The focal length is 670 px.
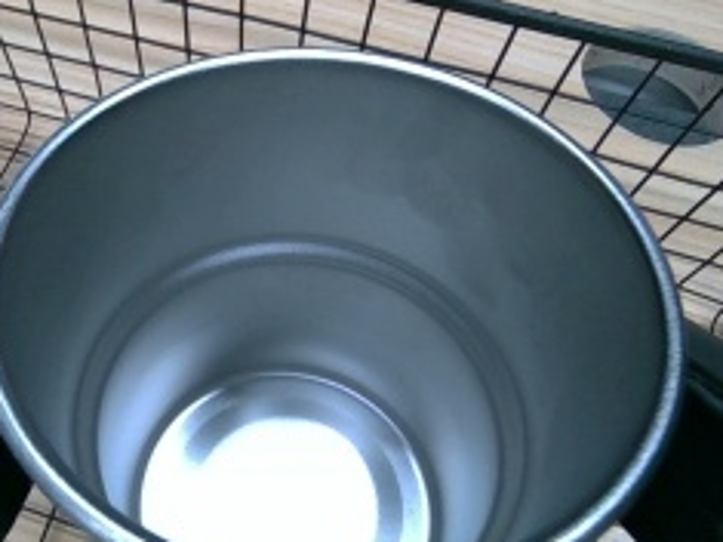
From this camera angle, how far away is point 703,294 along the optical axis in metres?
0.198

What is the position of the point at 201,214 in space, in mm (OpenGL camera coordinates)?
(-23, 8, -96)

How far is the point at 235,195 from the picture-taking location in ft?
0.317

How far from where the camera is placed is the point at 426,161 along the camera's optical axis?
9.5cm

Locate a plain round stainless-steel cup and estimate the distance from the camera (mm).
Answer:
(318, 371), 120 mm

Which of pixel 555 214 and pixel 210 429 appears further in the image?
pixel 210 429

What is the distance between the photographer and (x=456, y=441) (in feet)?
0.349

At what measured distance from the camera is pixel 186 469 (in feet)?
0.365

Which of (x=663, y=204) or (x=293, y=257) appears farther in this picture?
(x=663, y=204)

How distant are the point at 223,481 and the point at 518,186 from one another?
67 mm

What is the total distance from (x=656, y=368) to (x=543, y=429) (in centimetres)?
2.1

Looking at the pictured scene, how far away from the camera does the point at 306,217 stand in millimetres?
102

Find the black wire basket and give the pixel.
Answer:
(456, 7)

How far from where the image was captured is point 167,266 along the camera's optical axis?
0.097 meters

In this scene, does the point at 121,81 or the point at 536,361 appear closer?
the point at 536,361

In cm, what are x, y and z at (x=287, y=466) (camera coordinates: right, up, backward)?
(-1.3, -3.4, -11.5)

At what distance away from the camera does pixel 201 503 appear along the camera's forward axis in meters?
0.108

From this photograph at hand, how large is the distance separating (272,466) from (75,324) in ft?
0.151

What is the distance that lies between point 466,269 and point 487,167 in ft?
0.050
